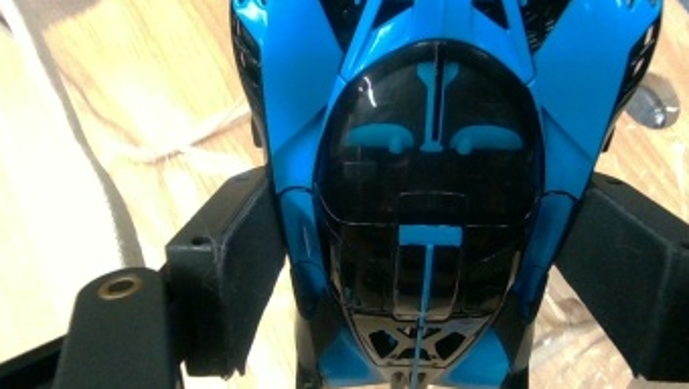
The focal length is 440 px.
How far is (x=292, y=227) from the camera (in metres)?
0.087

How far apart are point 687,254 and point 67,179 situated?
34.1cm

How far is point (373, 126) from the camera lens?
0.073 m

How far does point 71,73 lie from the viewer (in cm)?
32.7

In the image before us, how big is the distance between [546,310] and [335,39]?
27.4 centimetres

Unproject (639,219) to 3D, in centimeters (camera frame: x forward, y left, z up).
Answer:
(7.0, -4.9, -0.4)

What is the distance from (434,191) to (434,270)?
0.054ft

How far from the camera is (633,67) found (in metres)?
0.066

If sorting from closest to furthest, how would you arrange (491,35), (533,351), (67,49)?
(491,35) < (533,351) < (67,49)

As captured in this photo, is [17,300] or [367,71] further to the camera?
[17,300]

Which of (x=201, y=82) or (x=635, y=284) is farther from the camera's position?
(x=201, y=82)

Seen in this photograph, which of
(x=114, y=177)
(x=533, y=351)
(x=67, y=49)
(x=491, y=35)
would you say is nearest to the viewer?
(x=491, y=35)

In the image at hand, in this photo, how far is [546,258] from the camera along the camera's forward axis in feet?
0.279

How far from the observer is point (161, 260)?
0.293m

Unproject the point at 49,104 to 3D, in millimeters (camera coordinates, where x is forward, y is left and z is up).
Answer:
(321, 207, 64)

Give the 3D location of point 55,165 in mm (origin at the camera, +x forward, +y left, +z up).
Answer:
(310, 194, 20)

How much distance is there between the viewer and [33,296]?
288mm

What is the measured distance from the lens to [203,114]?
0.319 m

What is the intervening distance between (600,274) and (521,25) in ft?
0.157

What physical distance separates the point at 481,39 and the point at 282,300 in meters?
0.247

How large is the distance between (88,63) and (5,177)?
0.095 meters

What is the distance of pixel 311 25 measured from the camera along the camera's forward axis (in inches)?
2.71

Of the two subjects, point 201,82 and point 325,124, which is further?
point 201,82
